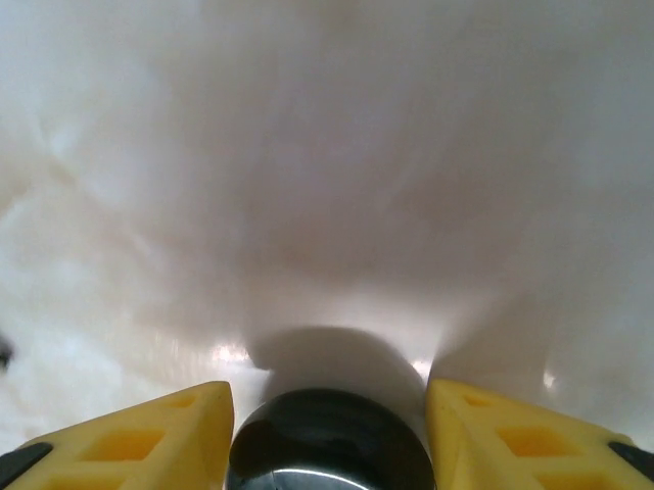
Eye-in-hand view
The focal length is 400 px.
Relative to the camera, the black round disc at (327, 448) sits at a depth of 0.080 m.
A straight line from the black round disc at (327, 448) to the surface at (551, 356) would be 0.049 m long.
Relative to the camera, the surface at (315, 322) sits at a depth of 0.091 m.
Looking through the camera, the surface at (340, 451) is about 0.080 m away.
